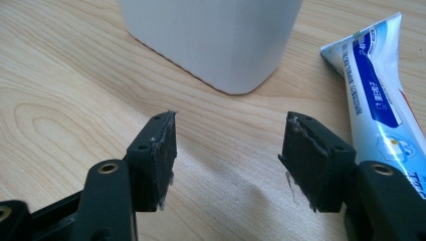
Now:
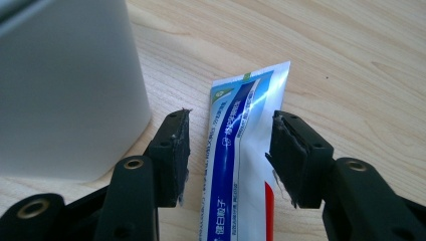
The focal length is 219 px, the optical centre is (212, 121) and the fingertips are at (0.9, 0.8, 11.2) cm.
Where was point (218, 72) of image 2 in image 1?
[322, 43]
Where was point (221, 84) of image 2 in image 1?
[332, 45]
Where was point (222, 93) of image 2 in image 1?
[338, 48]
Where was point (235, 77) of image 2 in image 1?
[344, 39]
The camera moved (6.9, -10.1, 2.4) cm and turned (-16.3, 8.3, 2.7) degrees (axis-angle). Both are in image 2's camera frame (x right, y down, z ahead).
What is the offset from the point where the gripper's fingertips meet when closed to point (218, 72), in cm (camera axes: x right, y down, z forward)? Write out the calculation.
Match in image 1: (322, 43)
Lens distortion: small
Without the rotation = (322, 43) rotated by (16.3, -8.3, -2.7) degrees = (293, -35)
Shift in y = -35 - 72 = -107 px
Pixels from centre = -35 - 121 = -156 px
Depth = (focal length * move down - pixels from centre * move ahead) / shift = (219 * (-10.1) - (-156) * 2.4) / (-107) = (-2211.9 - (-374.4)) / (-107) = -1837.5 / (-107) = 17.2 cm
Right of the camera = (x - centre x) * depth / focal length = (218 - 212) * 17.2 / 219 = 0.5 cm
Down from the camera = (y - centre y) * depth / focal length = (72 - 121) * 17.2 / 219 = -3.8 cm
From the fingertips = (right, down, depth) - fingertips = (0.5, -3.8, 17.2) - (0.9, 0.8, 11.2) = (-0.4, -4.6, 6.0) cm
Between the fingers? no
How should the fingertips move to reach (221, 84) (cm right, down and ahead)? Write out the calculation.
Match in image 1: (332, 45)
Lens distortion: small
Without the rotation = (332, 45) rotated by (16.3, -8.3, -2.7) degrees = (303, -32)
Shift in y = -32 - 84 = -116 px
Pixels from centre = -32 - 121 = -153 px
Depth = (focal length * move down - pixels from centre * move ahead) / shift = (219 * (-10.1) - (-153) * 2.4) / (-116) = (-2211.9 - (-367.2)) / (-116) = -1844.7 / (-116) = 15.9 cm
Right of the camera = (x - centre x) * depth / focal length = (221 - 212) * 15.9 / 219 = 0.7 cm
Down from the camera = (y - centre y) * depth / focal length = (84 - 121) * 15.9 / 219 = -2.7 cm
From the fingertips = (right, down, depth) - fingertips = (0.7, -2.7, 15.9) - (0.9, 0.8, 11.2) = (-0.2, -3.5, 4.7) cm
Between the fingers? no
